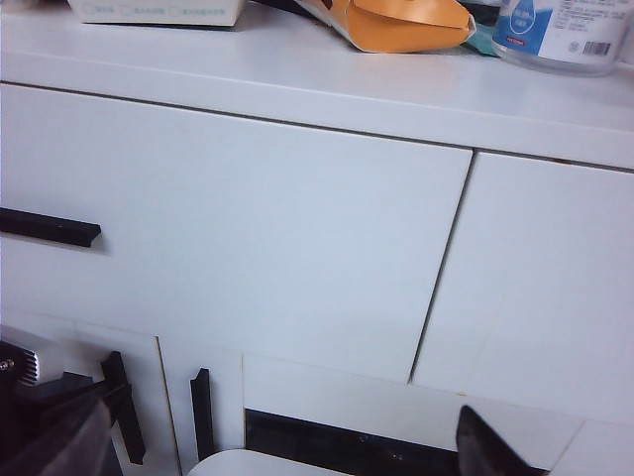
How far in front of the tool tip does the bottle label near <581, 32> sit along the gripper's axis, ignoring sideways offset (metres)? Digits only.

0.236

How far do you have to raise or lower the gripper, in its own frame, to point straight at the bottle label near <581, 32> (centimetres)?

up by 4.5

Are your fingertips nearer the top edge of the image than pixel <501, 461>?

yes

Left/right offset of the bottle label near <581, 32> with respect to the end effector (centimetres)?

right by 16.0

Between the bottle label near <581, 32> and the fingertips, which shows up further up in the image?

the bottle label near <581, 32>

